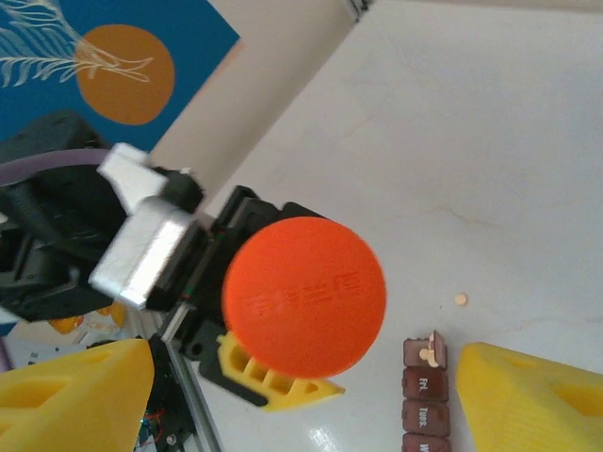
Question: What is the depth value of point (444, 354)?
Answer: 13.8 inches

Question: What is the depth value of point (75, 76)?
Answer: 23.1 inches

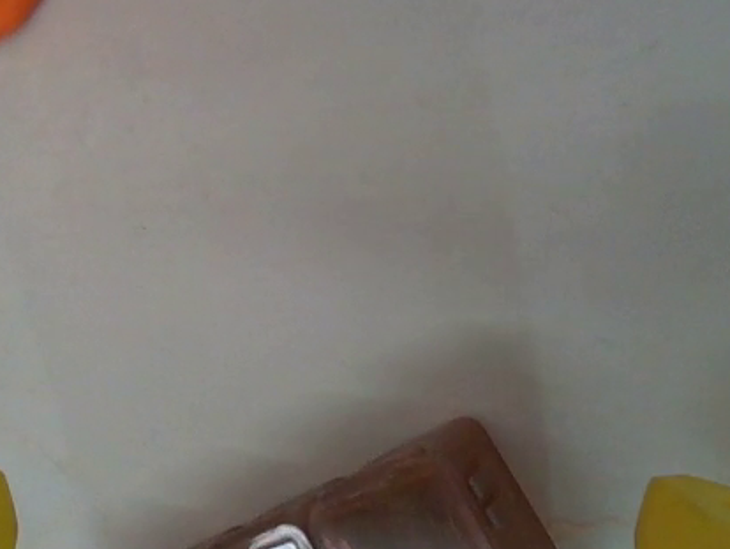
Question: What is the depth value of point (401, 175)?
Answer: 4.8 inches

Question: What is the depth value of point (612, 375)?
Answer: 4.4 inches

